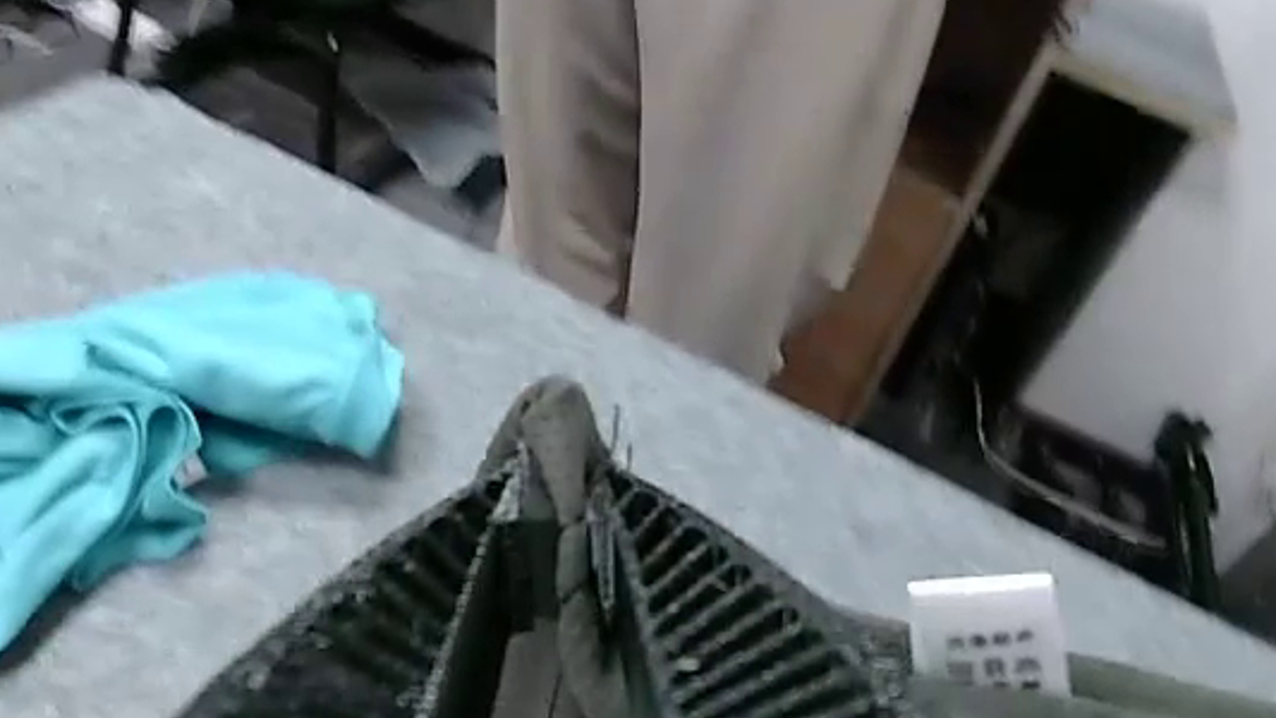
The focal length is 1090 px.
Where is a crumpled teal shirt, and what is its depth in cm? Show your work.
Position in the image: (116, 415)
Opposite edges: (47, 318), (174, 554)
Size in pixels = √((174 − 47)² + (554 − 318)²) = 268 px
Real size ≈ 11.7 cm
Depth = focal length × real size / size in pixels = 1090 × 11.7 / 268 = 47.6 cm
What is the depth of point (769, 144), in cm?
72.9
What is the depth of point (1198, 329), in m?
1.44
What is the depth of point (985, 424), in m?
1.55
